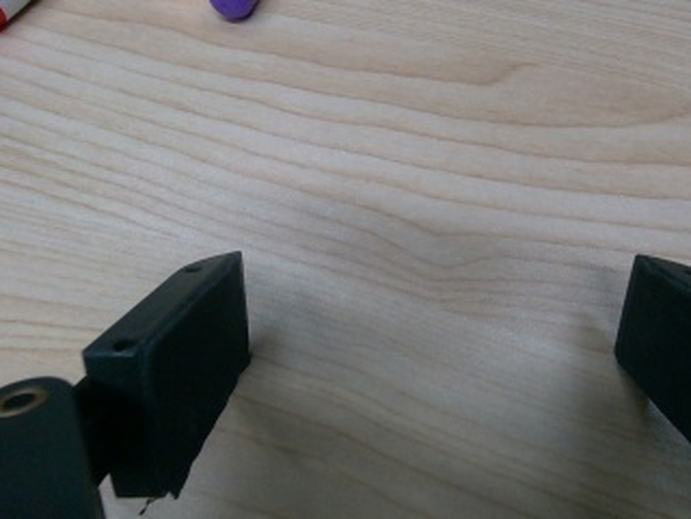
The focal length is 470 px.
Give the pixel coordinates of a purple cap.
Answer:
(234,7)

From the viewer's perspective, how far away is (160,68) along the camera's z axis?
0.490ft

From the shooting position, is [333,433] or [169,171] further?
[169,171]

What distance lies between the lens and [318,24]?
15.3 centimetres

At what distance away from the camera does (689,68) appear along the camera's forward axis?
13.3 cm

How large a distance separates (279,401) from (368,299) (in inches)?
1.15

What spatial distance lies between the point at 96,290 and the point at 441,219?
0.277 ft

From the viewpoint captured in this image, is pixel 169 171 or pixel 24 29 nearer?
pixel 169 171

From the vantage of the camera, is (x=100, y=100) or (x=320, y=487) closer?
(x=320, y=487)

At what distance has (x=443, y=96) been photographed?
135mm

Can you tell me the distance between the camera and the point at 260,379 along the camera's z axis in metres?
0.102

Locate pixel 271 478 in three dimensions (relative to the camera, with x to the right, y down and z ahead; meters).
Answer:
(-0.014, 0.043, 0.093)

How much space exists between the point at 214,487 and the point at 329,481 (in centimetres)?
2.2

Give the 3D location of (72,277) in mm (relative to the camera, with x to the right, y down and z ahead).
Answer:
(-65, 4, 118)

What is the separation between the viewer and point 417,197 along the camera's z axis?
4.71 inches

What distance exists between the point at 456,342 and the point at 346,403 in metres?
0.027

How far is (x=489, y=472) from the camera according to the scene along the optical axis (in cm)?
8.9

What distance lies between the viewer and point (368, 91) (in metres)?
0.138
